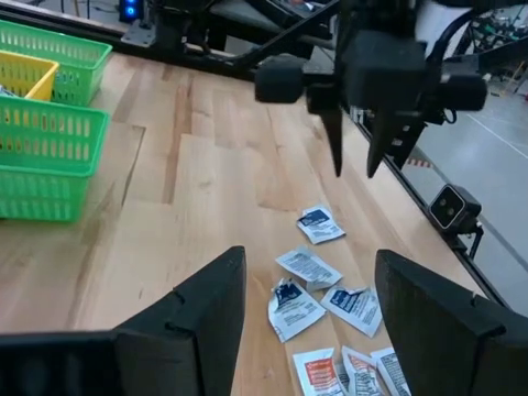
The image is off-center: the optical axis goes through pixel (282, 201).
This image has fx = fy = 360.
Roughly where is the white packet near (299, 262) relative to the camera, in inches? Use x right, y down, z forward for the axes and give x, y, z.
(0.6, 2.2, 12.8)
